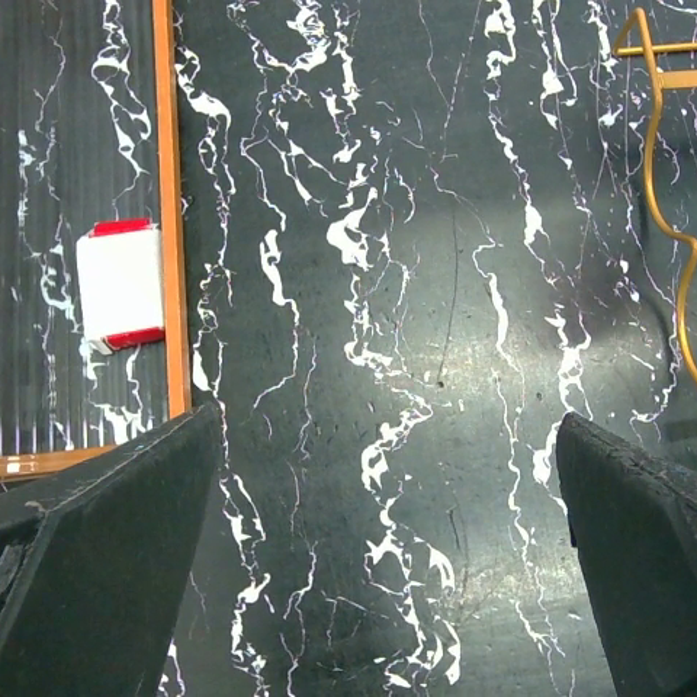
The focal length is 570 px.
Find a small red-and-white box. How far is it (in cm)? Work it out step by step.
Pixel: (119, 267)
Edge pixels: (116, 220), (127, 346)
Apparent span = √((127 − 116)² + (346 − 220)²) = 126 px
Real span ≈ 8.1 cm
Depth = focal length × real span / apparent span = 570 × 8.1 / 126 = 36.6 cm
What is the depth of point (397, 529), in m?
0.352
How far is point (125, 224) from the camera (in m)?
0.359
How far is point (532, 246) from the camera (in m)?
0.385
